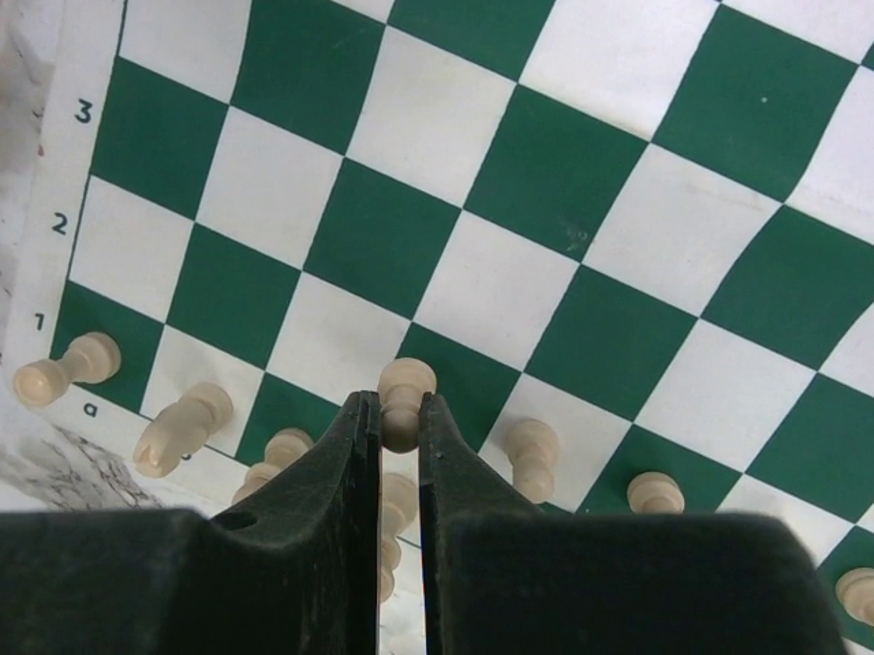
measured fingertip distance to the board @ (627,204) ... 8.2 cm
